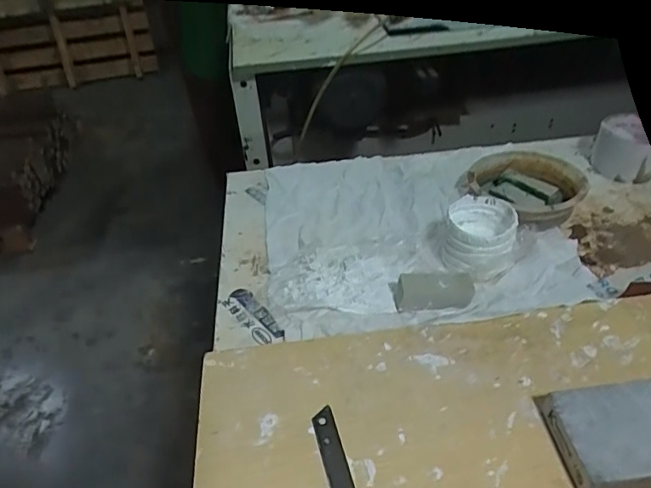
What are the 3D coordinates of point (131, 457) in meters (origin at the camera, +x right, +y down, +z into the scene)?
(-0.541, 0.597, 1.417)

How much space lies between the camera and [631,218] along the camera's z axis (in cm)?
58.5

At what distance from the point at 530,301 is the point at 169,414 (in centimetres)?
125.5

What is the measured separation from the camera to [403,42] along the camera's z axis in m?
1.018

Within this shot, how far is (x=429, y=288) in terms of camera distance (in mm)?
478

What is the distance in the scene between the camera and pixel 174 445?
1.411 meters

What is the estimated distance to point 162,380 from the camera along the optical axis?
1573 mm

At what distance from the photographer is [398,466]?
0.365 meters

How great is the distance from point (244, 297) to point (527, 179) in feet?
1.210

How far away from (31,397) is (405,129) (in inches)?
55.33

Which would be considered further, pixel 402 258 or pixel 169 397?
pixel 169 397

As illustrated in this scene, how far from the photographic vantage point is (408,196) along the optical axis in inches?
24.73

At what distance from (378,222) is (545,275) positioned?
7.52 inches

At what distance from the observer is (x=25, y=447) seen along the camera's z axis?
144.9 cm

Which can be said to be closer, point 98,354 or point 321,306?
point 321,306

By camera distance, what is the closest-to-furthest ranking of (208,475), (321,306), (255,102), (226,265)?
(208,475) → (321,306) → (226,265) → (255,102)

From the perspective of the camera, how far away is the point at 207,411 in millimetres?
408

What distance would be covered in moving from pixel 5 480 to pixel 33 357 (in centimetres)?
42.4

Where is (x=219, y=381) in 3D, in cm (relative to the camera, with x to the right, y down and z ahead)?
(-9.1, 11.7, 43.3)

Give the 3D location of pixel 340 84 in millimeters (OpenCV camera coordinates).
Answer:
(30, -308, 981)

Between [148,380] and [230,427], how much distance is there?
1.315m

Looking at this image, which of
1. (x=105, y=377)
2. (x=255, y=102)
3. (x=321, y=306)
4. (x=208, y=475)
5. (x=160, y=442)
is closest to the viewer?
(x=208, y=475)

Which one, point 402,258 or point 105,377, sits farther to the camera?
point 105,377
